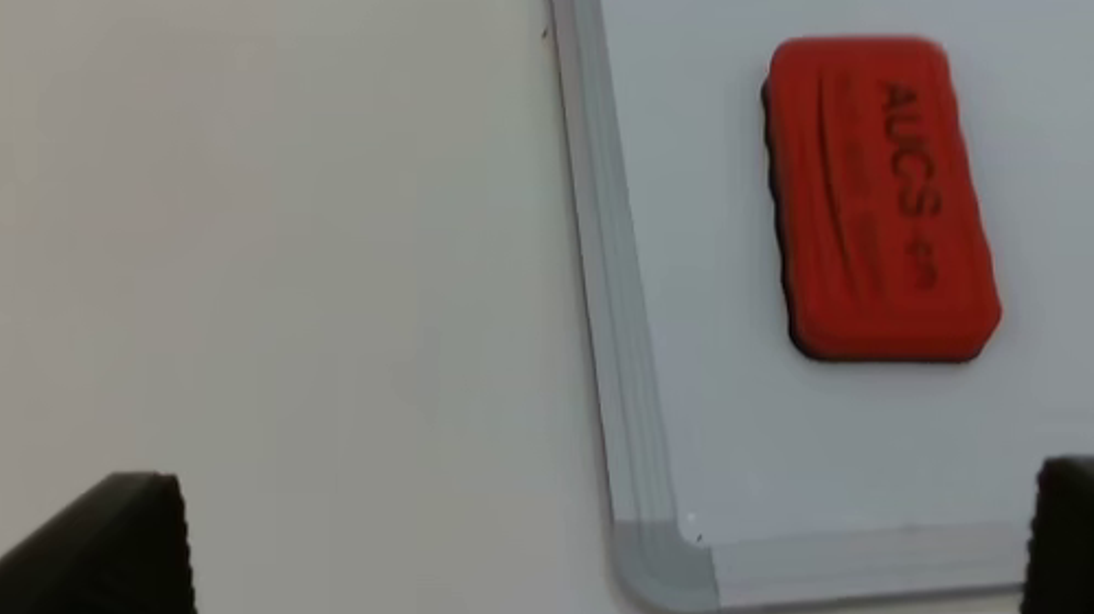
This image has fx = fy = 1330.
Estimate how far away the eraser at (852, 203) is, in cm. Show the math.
Physical size ≈ 5.9 cm
Edge pixels: (777, 212), (972, 189)
Size in pixels = √((972 - 777)² + (212 - 189)²) = 196 px
Distance = focal length × physical size / size in pixels = 1330 × 5.9 / 196 = 40.0 cm
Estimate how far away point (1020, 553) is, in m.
0.36
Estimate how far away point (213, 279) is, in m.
0.40
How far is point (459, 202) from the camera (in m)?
0.42
